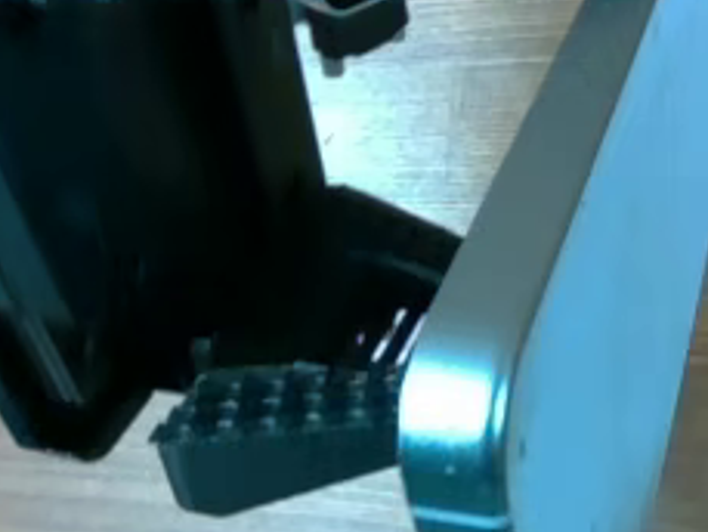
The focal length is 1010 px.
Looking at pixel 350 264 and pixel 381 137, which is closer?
pixel 350 264

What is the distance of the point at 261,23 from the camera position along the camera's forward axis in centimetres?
17.9

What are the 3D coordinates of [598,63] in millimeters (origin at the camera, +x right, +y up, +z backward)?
(23, 19, -91)

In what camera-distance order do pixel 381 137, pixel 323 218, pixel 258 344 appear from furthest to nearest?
pixel 381 137
pixel 323 218
pixel 258 344

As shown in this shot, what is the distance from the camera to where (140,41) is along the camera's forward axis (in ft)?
0.51

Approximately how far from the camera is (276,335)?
0.18m

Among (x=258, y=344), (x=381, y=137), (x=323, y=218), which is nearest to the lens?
(x=258, y=344)

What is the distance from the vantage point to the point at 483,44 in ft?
1.23

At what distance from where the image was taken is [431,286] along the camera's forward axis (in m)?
0.18

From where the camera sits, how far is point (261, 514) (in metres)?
0.39

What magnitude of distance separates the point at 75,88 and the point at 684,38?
0.264 ft

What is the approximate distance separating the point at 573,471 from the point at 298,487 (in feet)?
0.29

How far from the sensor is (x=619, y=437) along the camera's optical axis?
10.5cm

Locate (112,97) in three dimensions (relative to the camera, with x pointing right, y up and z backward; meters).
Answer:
(-0.033, 0.024, -0.152)

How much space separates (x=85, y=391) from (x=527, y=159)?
10.9cm

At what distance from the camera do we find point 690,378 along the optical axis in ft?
1.06

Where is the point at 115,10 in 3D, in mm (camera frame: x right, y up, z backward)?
(-32, 36, -150)

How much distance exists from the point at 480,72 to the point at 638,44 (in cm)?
28.5

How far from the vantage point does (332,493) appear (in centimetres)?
38.1

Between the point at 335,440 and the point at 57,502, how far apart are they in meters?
0.31

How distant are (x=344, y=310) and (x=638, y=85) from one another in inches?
3.99

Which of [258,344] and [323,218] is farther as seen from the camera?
[323,218]
